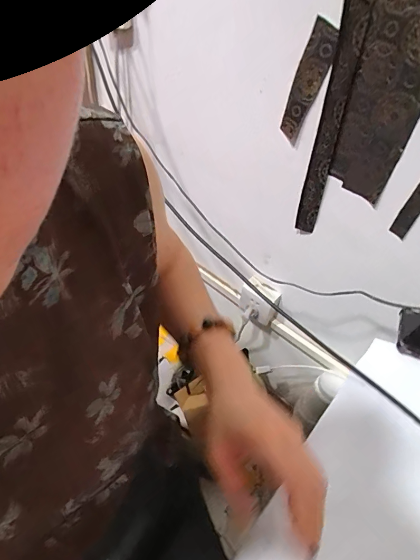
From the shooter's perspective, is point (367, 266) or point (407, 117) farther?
point (367, 266)

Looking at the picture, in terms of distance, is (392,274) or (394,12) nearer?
(394,12)

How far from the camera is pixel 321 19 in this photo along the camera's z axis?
523mm

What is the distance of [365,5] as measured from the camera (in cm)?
48.2

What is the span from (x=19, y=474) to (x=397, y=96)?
0.602 metres

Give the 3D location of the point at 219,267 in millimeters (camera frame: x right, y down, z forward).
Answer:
(25, -33, 926)

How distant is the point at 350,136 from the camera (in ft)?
1.890

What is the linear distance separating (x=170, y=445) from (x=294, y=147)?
1.737 feet

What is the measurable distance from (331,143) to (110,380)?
0.522m

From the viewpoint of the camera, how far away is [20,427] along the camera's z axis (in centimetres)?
21.9

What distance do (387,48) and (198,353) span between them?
1.549ft

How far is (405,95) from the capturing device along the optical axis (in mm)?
501

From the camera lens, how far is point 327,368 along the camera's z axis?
32.68 inches

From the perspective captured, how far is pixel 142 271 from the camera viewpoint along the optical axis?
28.8 centimetres

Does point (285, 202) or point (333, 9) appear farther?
point (285, 202)

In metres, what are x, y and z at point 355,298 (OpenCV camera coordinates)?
(0.290, 0.037, 0.735)

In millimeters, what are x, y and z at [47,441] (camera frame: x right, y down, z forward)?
(-106, 106, 240)

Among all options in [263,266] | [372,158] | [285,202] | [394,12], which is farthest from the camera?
[263,266]

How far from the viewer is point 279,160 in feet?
2.230

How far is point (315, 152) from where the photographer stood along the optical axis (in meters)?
0.625

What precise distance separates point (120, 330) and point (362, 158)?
0.493m

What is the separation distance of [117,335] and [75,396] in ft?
0.164

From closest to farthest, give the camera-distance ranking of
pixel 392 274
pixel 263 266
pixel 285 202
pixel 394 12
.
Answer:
pixel 394 12
pixel 392 274
pixel 285 202
pixel 263 266
